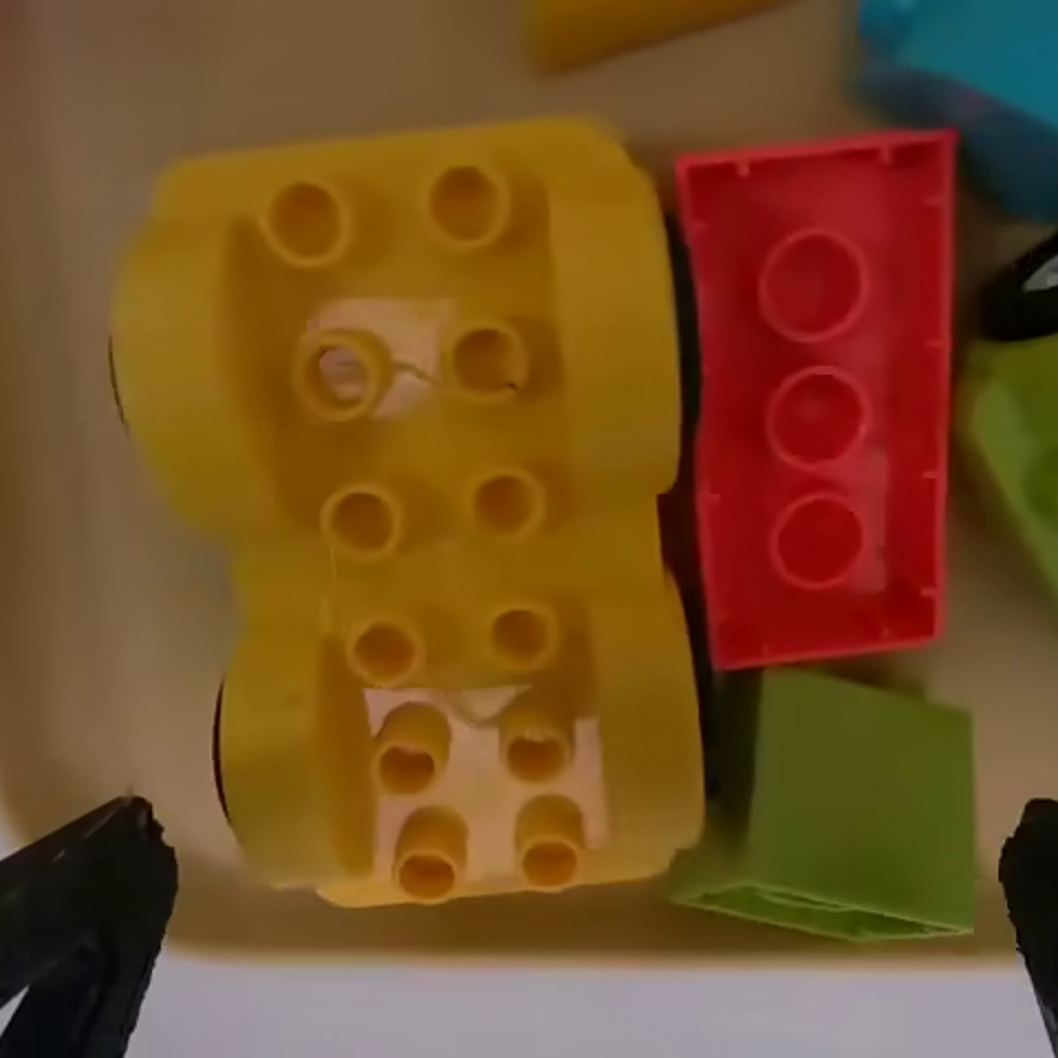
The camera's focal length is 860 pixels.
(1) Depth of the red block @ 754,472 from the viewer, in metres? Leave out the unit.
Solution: 0.110
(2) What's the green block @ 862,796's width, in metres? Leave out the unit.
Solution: 0.033
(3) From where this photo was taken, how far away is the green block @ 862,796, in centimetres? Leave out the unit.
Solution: 11.3
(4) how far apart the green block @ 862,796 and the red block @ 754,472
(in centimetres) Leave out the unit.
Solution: 4.5
